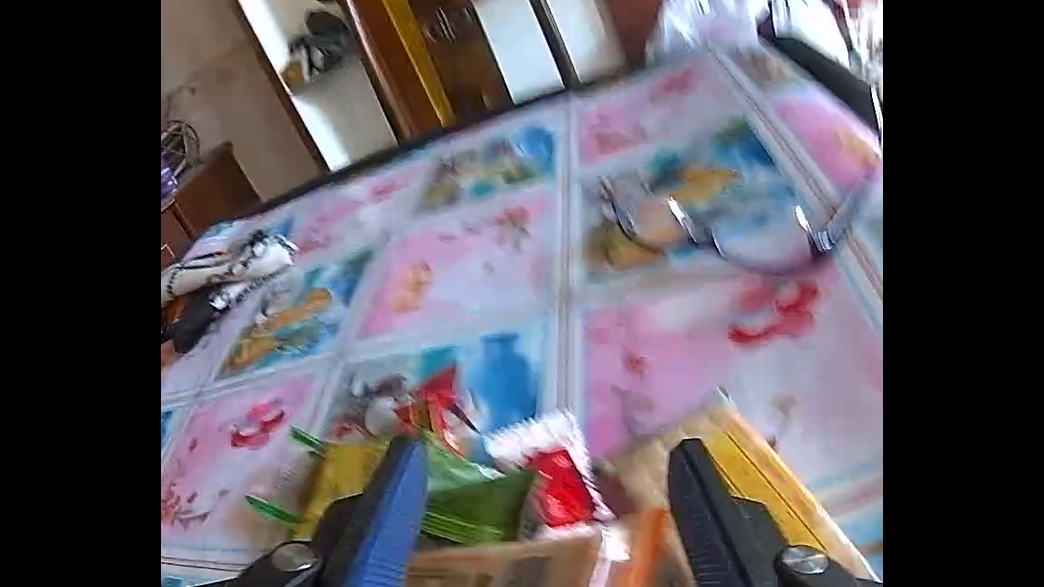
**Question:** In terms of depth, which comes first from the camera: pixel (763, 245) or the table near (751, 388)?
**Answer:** table near (751, 388)

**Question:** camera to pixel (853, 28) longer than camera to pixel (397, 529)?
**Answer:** yes

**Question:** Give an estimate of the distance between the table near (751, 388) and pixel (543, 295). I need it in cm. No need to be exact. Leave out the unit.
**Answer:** 14

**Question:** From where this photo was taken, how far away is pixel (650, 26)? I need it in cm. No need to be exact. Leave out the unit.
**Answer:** 141

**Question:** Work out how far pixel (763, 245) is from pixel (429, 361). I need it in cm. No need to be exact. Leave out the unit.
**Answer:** 19

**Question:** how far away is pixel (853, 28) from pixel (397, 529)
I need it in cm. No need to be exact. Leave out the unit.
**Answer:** 163

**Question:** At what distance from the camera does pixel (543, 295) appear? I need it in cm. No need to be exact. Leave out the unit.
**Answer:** 31

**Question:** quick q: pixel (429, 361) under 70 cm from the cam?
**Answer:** yes

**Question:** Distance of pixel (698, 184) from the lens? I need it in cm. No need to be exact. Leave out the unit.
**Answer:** 33

